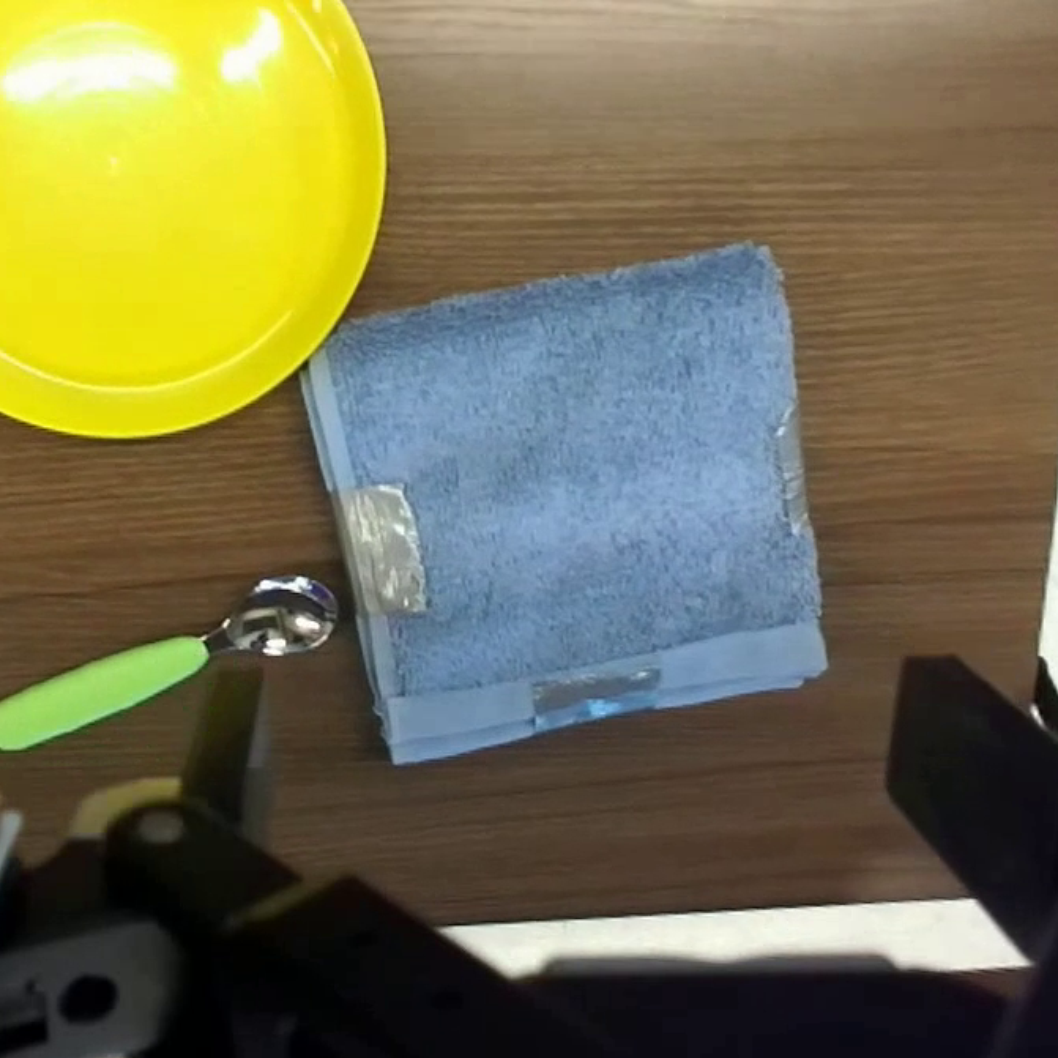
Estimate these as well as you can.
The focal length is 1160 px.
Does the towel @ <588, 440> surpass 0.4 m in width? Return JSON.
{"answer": false}

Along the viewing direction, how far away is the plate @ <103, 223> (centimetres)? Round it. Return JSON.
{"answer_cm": 41}

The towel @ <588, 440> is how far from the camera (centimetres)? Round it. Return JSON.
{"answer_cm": 43}

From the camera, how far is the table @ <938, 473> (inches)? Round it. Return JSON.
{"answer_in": 18}

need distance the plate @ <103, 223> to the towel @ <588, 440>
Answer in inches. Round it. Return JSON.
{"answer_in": 8}

